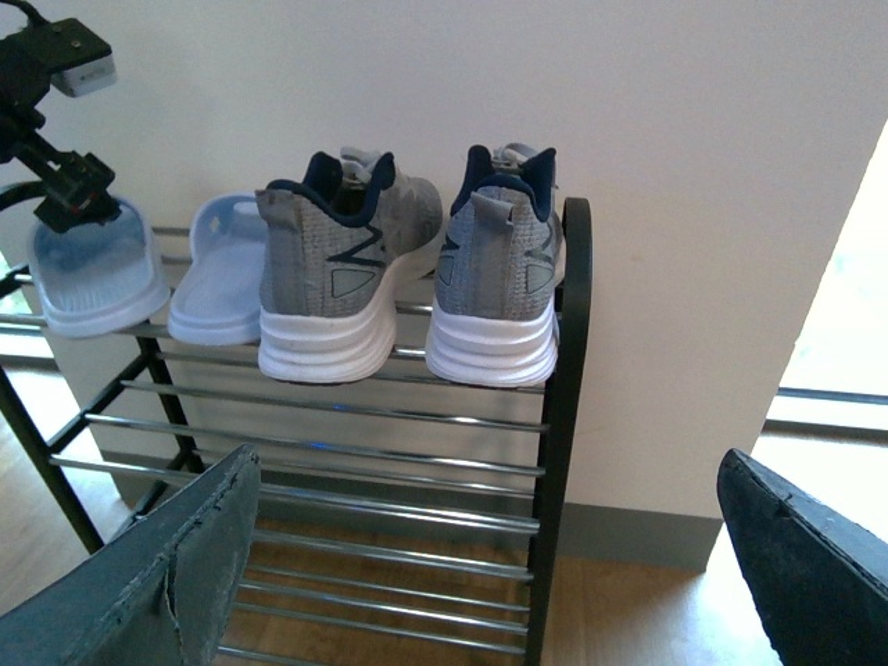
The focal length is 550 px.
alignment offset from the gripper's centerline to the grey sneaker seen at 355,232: 2.4 inches to the left, 1.5 inches down.
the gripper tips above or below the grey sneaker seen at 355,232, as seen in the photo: Below.
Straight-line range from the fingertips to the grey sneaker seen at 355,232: 9.7 inches.
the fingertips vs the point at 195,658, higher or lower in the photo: Higher.
